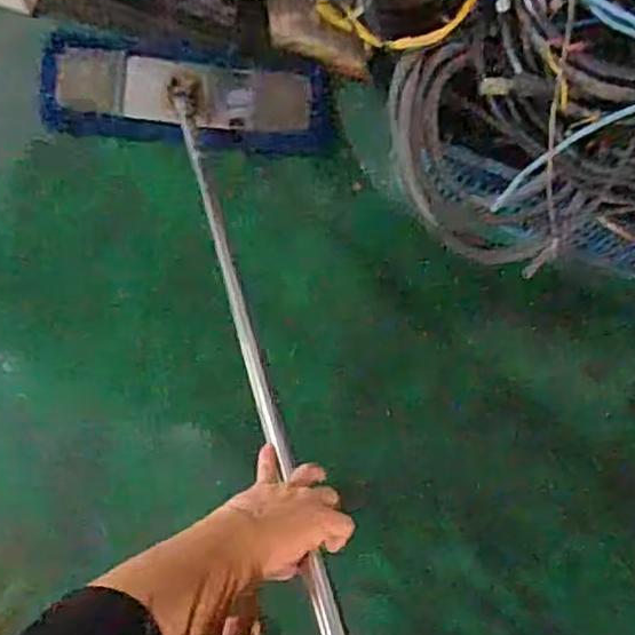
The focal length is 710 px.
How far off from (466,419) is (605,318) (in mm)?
267

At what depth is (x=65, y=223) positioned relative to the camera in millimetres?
1322

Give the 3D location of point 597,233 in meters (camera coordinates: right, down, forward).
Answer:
(0.410, -0.113, 1.054)

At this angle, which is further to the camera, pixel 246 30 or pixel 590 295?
pixel 246 30

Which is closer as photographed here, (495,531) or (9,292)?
(495,531)

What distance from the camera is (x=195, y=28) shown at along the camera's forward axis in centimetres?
121.3

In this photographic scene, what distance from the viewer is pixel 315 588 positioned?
48.4 cm

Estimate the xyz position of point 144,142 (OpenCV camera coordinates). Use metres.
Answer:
(-0.289, -0.281, 1.301)

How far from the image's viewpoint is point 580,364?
1142 millimetres

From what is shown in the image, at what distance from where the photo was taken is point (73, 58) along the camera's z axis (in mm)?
1284

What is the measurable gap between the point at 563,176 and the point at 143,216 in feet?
2.36

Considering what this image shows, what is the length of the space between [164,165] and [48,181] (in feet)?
0.67

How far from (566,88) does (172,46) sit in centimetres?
63.5

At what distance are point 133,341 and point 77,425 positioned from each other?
7.27 inches

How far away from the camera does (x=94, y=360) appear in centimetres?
132.7

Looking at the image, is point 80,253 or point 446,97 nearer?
point 446,97

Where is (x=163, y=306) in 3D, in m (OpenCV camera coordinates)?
(-0.278, -0.008, 1.338)

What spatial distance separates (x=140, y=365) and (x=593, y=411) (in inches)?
31.51

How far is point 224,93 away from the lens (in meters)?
1.24

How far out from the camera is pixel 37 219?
1320 mm

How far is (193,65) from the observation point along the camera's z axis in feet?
4.07
